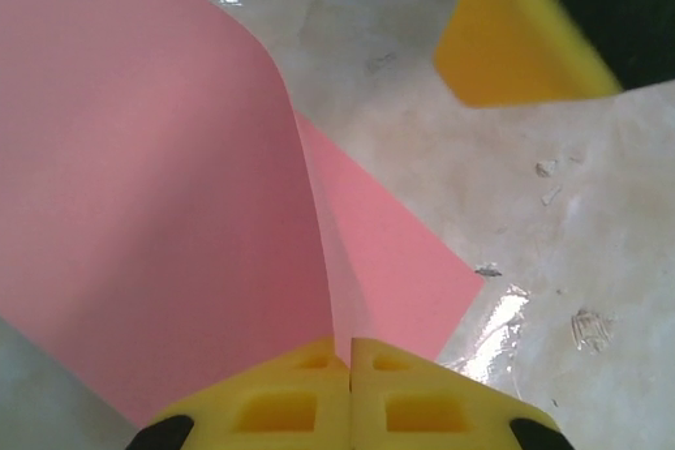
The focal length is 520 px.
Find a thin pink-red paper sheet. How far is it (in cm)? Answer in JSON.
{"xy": [142, 208], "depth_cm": 14.2}
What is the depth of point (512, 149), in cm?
18.4
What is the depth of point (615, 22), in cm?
7.5
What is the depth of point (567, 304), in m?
0.172
